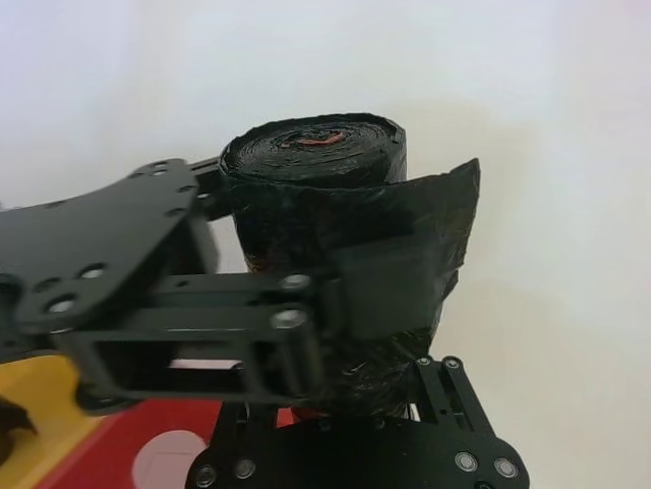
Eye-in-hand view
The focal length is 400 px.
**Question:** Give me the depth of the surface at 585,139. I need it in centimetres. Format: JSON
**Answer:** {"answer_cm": 19.3}

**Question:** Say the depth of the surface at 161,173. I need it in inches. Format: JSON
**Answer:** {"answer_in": 5.2}

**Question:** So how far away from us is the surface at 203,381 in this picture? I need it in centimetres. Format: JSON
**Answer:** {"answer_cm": 8.9}

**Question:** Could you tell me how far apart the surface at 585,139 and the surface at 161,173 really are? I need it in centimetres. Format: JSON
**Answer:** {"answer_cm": 19.3}

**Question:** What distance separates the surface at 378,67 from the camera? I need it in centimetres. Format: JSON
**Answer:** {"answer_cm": 21.6}

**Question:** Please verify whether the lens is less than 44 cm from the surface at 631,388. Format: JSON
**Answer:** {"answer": true}

